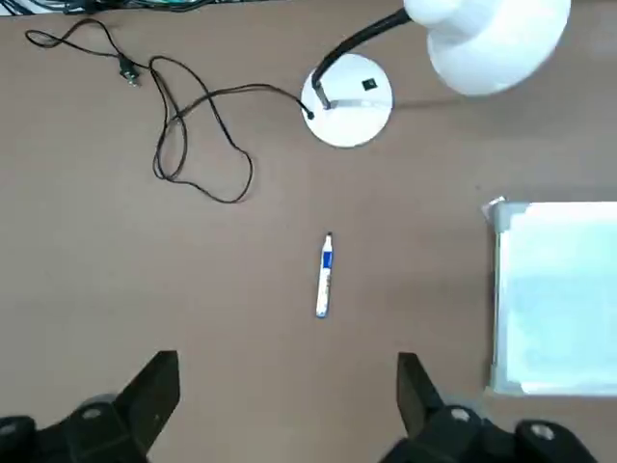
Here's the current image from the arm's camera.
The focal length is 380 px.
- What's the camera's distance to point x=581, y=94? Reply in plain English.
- Measured from the camera, point x=581, y=94 is 56.0 cm away.
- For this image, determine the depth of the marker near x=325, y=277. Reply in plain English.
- Looking through the camera, the marker near x=325, y=277 is about 58.9 cm away.
